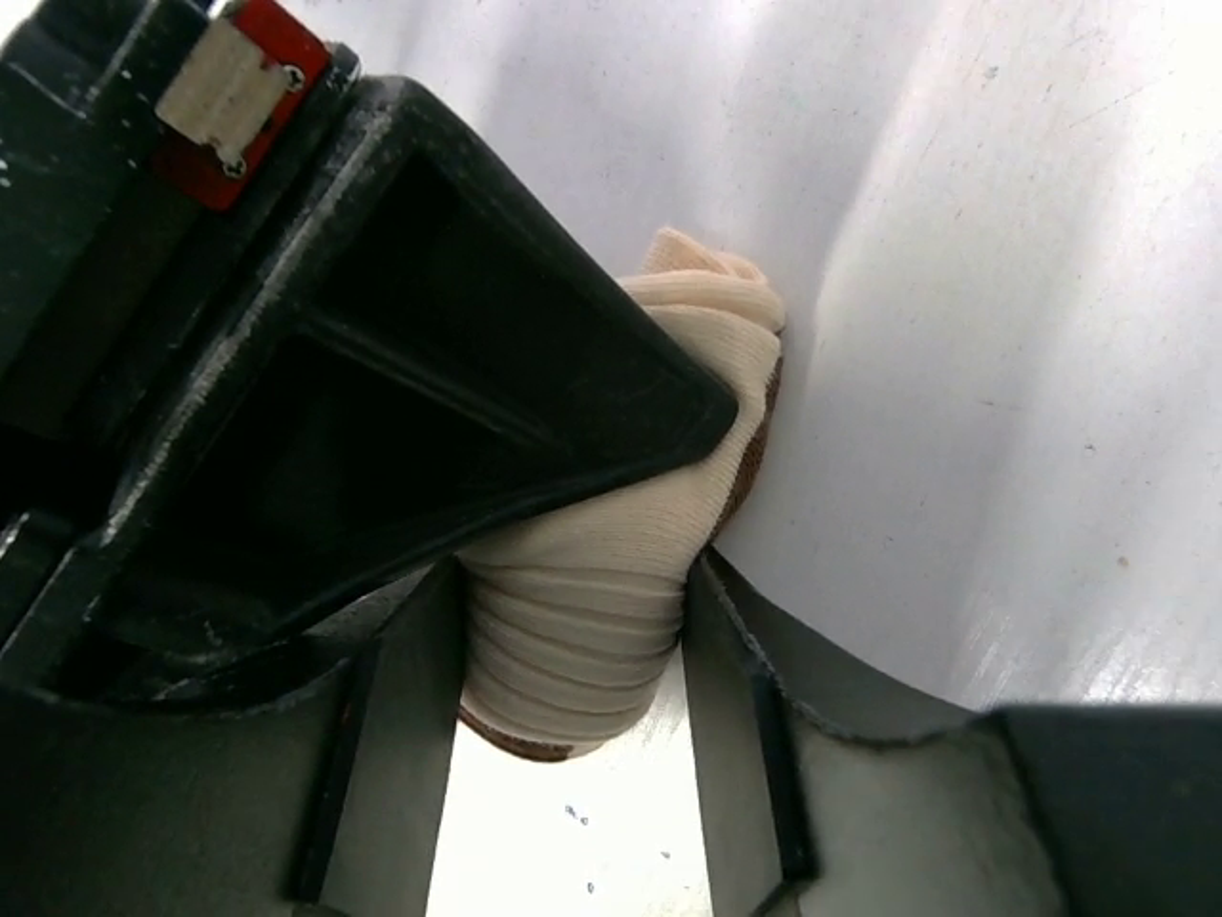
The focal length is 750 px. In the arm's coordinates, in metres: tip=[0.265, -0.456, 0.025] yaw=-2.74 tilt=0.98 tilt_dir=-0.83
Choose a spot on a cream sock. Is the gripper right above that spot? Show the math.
Cream sock: pixel (583, 593)
Going straight down, the gripper lands at: (578, 552)
Offset right in the picture: about 0.014 m
Offset up in the picture: about -0.004 m
Picture right, in the arm's axes = (cos(yaw), sin(yaw)) = (cos(-2.74), sin(-2.74)) = (-0.920, -0.391)
Picture up, in the arm's axes = (-sin(yaw), cos(yaw)) = (0.391, -0.920)
Move = offset right * picture right + offset up * picture up = 0.014 * (-0.920, -0.391) + (-0.004) * (0.391, -0.920) = (-0.014, -0.002) m
Goal = tip + move = (0.265, -0.456) + (-0.014, -0.002) = (0.251, -0.458) m
Length of the move = sqrt((-0.014)^2 + (-0.002)^2) = 0.014 m
Lined up (within 0.02 m)? 0.014 < 0.02, so yes
